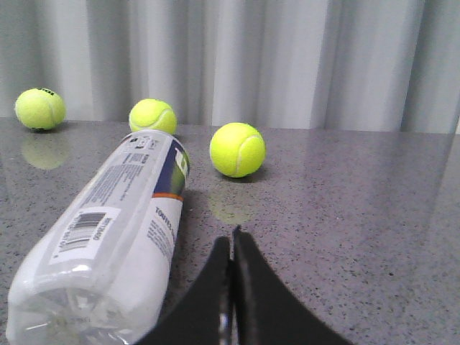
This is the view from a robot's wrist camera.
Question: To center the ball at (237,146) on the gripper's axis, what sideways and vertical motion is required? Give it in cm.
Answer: 0.6 to the right, then 5.1 down

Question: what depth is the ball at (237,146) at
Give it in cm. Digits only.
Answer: 40.1

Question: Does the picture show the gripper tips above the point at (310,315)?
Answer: yes

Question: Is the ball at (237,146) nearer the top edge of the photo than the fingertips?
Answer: yes

